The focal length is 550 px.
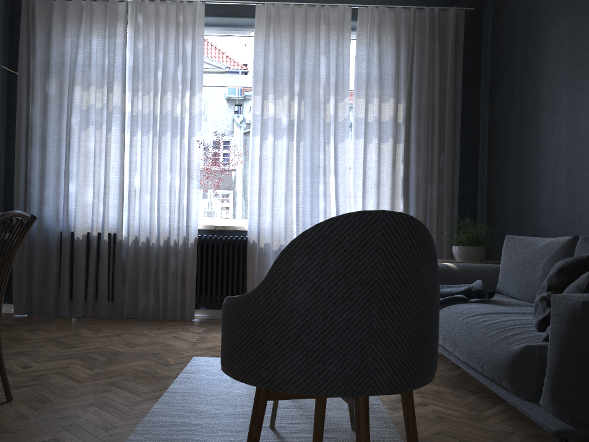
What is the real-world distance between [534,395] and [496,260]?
285cm

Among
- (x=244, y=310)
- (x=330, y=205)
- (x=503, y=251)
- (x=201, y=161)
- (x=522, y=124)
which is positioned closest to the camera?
(x=244, y=310)

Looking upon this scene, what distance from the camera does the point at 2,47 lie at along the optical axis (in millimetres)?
4903

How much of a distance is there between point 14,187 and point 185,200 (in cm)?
147

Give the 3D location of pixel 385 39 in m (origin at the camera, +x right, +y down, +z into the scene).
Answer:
(0.78, -1.57, 4.80)

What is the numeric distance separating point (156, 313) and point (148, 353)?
1395mm

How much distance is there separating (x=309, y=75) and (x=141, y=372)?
2981mm

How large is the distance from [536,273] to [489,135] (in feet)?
7.08

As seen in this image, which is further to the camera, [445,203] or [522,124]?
[445,203]

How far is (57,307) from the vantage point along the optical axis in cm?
477

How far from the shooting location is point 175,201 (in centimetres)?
476

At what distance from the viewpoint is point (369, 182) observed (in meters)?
4.75

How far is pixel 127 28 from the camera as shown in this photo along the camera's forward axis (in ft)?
17.0

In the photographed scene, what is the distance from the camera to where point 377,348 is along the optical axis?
1.34 m

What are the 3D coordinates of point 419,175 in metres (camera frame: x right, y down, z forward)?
(1.09, -0.39, 4.79)

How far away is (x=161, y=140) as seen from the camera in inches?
187

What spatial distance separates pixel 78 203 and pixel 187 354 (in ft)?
6.78

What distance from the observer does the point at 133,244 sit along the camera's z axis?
476cm

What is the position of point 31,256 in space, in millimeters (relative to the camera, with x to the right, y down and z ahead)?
(-2307, 312, 4788)

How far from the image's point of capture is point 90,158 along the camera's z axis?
190 inches

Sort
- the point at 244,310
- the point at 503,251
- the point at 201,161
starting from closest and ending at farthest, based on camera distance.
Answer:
the point at 244,310, the point at 503,251, the point at 201,161

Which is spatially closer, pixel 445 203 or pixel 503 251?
pixel 503 251

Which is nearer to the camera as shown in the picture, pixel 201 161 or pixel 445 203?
pixel 445 203
